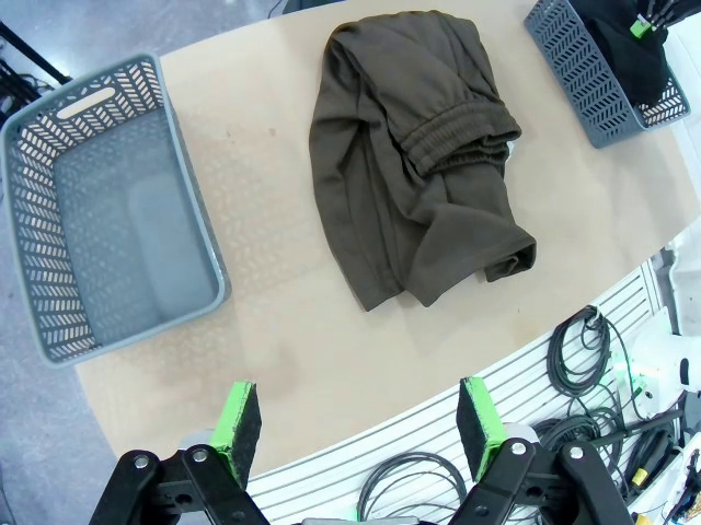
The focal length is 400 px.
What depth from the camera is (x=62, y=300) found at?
1.269 feet

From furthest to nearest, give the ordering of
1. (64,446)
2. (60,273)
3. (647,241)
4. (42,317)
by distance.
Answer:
(64,446)
(647,241)
(60,273)
(42,317)

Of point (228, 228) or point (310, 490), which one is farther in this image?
point (310, 490)

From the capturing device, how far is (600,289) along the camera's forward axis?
55.9 cm

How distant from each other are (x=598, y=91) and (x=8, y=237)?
6.358 feet

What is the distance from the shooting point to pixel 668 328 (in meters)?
0.728

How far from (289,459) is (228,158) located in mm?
399

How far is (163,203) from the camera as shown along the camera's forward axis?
0.462 metres

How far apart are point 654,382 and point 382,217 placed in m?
0.695

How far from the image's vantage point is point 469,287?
52.1cm

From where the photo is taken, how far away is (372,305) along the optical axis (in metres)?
0.477

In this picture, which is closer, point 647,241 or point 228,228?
point 228,228

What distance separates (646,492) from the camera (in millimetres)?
648

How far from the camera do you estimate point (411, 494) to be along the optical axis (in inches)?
24.35

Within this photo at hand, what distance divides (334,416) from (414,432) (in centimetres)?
22.5

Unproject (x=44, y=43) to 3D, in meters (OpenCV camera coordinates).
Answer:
(-1.457, -1.056, 1.254)

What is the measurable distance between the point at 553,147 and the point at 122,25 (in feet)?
5.823

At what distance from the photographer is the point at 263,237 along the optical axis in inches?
19.08

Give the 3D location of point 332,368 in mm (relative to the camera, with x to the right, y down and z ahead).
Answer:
(-22, 130, 484)

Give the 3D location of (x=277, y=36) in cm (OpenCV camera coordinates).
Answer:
(-10.6, -33.6, 51.1)

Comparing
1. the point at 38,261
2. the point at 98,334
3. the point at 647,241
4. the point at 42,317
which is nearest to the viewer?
the point at 42,317

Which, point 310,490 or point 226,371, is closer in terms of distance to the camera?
point 226,371

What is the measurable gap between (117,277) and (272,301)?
20.5 centimetres
